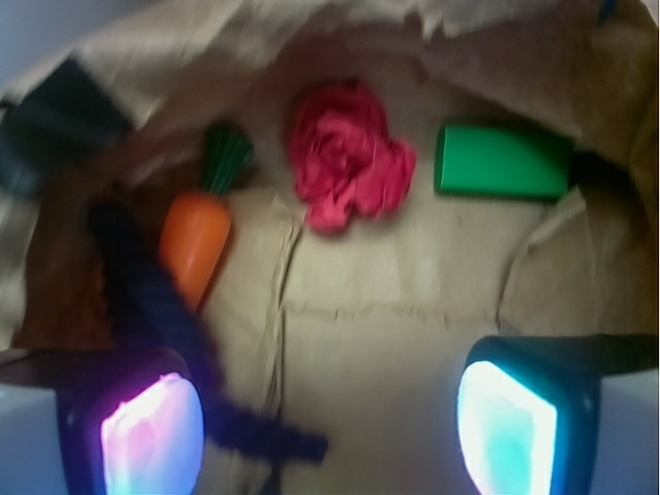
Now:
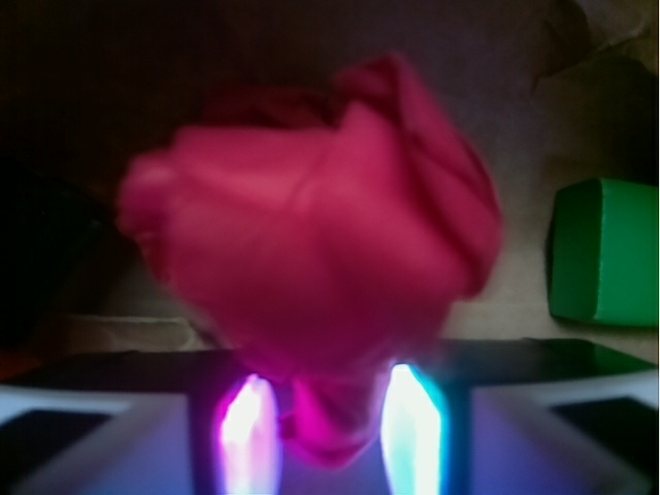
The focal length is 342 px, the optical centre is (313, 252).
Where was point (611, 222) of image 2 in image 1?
[449, 146]
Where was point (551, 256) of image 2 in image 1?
[434, 164]
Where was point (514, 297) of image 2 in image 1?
[415, 183]
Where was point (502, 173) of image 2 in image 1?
[408, 127]
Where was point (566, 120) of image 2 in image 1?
[433, 102]
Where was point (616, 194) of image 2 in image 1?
[452, 134]
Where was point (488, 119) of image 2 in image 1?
[397, 105]
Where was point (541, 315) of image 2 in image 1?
[428, 191]
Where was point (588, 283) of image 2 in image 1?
[440, 173]
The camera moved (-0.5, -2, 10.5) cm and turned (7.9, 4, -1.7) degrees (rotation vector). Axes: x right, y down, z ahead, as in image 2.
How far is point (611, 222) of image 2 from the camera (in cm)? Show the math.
Match in image 1: (449, 146)
Lens distortion: too large to triangulate
Depth by eye ≈ 6.3 cm
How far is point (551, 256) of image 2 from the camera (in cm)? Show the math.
Match in image 1: (434, 164)
Lens distortion: too large to triangulate
Depth by eye ≈ 7.7 cm
